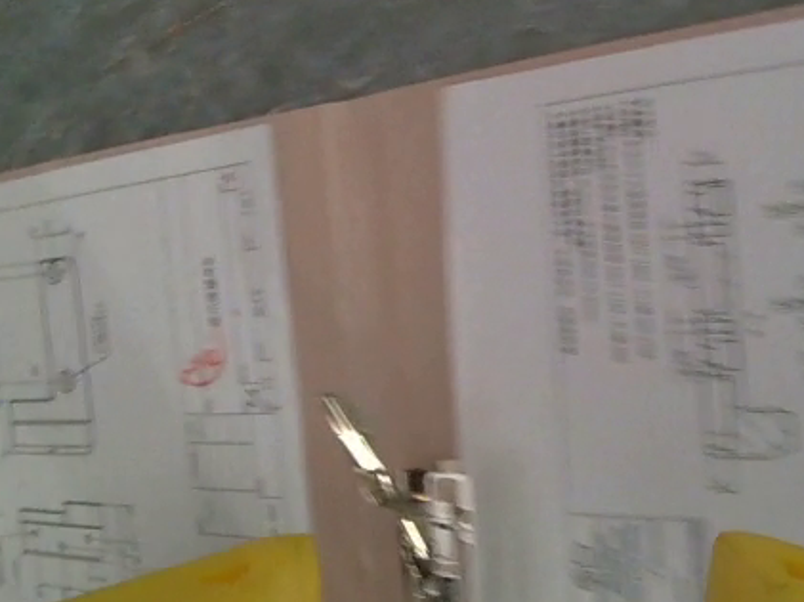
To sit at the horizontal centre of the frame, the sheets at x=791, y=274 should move left.
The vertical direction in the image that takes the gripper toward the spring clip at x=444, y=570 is down.
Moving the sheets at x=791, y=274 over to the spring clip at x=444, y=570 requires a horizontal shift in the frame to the left.
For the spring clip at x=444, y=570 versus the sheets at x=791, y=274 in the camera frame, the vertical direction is down.
